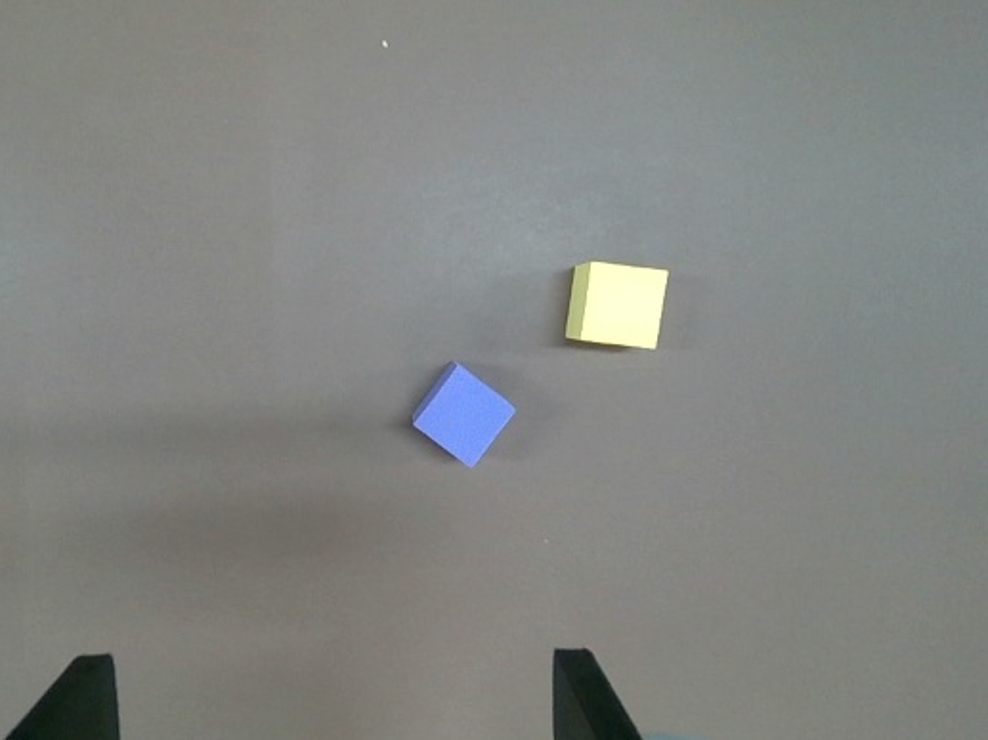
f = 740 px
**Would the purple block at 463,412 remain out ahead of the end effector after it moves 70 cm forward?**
No.

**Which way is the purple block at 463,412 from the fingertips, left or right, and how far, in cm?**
Right by 7.7 cm.

